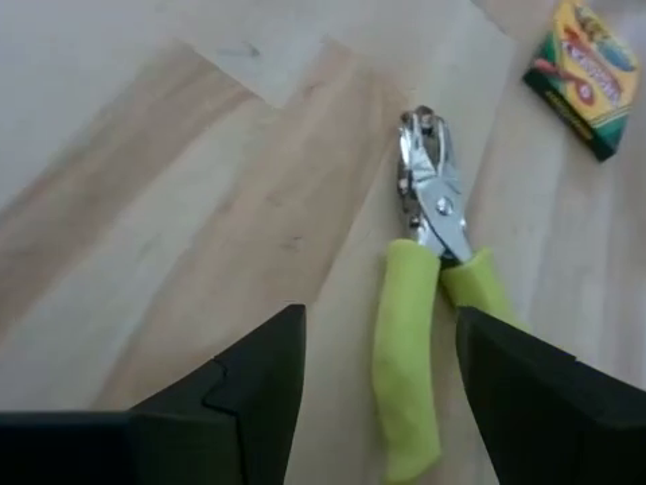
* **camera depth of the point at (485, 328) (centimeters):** 8.9
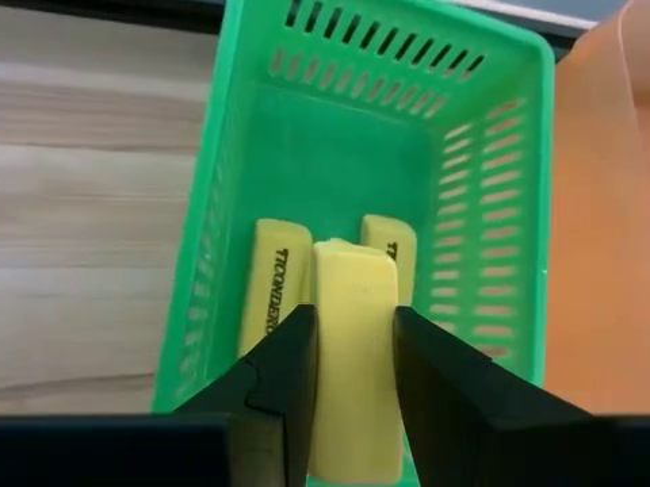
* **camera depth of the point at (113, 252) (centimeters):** 16.1
